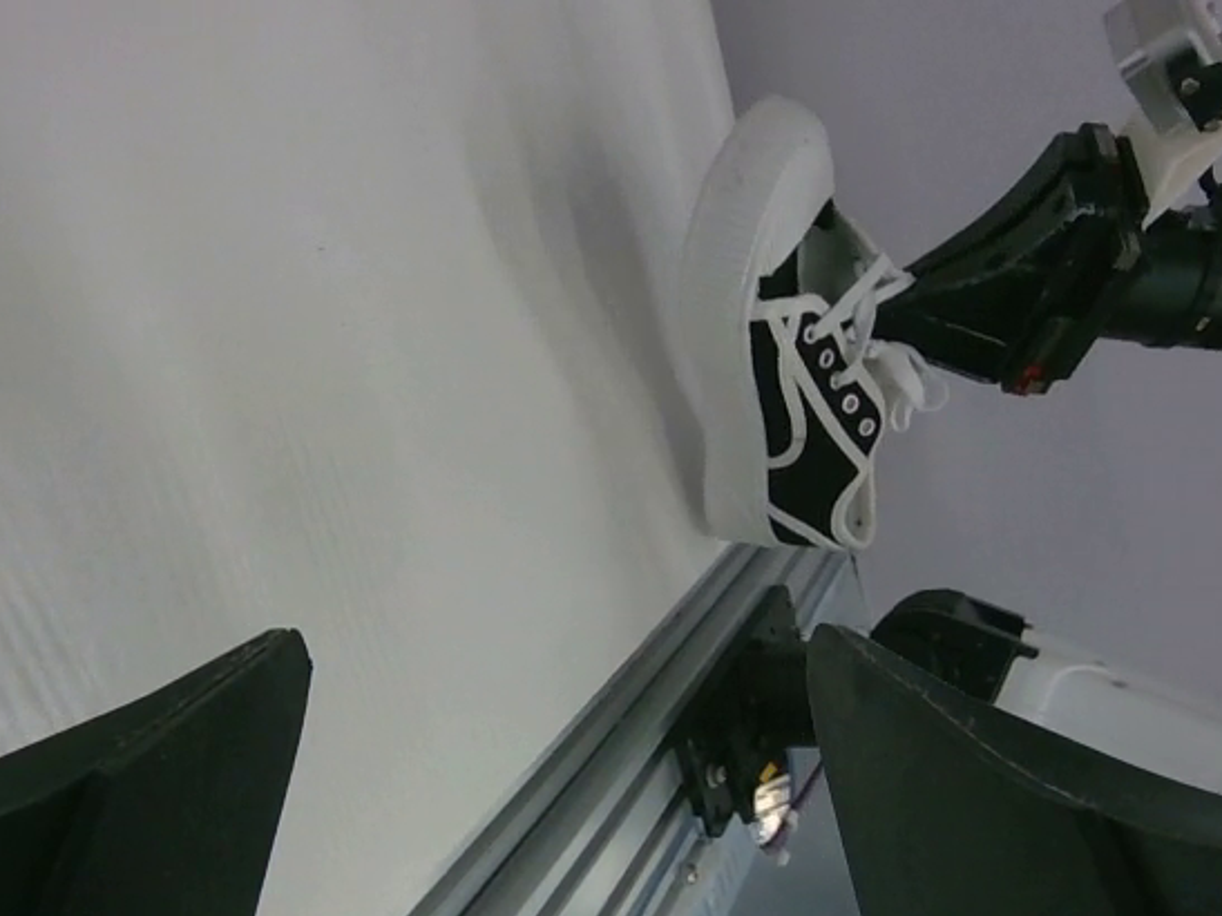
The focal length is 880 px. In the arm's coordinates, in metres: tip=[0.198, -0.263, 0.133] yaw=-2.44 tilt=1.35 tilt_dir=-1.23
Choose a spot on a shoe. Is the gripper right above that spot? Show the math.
Shoe: at (796, 392)
Going straight down, the gripper lands at: (150, 691)
Offset right in the picture ≈ 0.230 m
Offset up in the picture ≈ 0.146 m
Picture right, in the arm's axes = (cos(yaw), sin(yaw)) = (cos(-2.44), sin(-2.44)) = (-0.764, -0.645)
Picture up, in the arm's axes = (-sin(yaw), cos(yaw)) = (0.645, -0.764)
Move = offset right × picture right + offset up × picture up = 0.230 × (-0.764, -0.645) + 0.146 × (0.645, -0.764) = (-0.082, -0.260) m
New position = tip + move = (0.198, -0.263) + (-0.082, -0.260) = (0.116, -0.523) m
Distance to move = √((-0.082)² + (-0.260)²) = 0.273 m
Lined up (within 0.02 m)? 0.273 ≥ 0.02, so no
